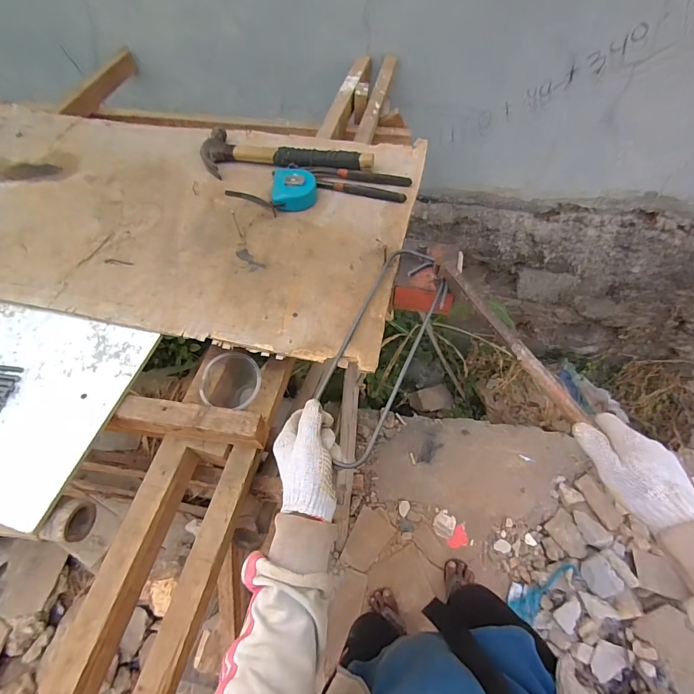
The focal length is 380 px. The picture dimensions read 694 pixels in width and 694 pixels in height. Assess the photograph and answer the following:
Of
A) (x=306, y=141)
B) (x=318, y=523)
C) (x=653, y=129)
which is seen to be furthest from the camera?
(x=653, y=129)

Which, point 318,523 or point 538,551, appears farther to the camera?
point 538,551

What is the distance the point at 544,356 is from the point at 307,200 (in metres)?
1.900

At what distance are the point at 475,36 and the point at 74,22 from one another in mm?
1283

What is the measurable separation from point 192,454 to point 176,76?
1.393 metres

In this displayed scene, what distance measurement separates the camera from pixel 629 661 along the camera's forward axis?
42.81 inches

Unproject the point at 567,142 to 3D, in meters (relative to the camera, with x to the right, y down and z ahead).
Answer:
(0.751, -0.696, 1.289)

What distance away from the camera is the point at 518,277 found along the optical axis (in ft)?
5.541

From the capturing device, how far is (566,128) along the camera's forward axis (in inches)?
49.40

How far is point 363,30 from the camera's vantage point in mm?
1123

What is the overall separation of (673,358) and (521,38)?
66.91 inches

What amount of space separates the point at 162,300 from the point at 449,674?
0.622m

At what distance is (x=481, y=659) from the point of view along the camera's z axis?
0.450 m

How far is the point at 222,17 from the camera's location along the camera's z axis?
120.8cm

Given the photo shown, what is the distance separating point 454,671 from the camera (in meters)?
0.440

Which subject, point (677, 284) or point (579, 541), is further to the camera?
point (677, 284)

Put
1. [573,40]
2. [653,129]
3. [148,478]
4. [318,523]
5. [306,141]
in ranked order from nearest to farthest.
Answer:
[318,523] < [148,478] < [306,141] < [573,40] < [653,129]

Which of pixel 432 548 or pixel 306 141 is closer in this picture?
pixel 306 141

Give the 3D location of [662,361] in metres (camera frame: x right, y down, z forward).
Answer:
(1.600, 0.074, 1.925)

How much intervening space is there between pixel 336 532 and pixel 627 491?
108.3 cm

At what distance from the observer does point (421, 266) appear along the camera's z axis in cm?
59.6

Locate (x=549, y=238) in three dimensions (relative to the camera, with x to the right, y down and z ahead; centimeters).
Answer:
(81.2, -43.4, 151.9)

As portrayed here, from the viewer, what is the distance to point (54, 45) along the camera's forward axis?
131.7 centimetres
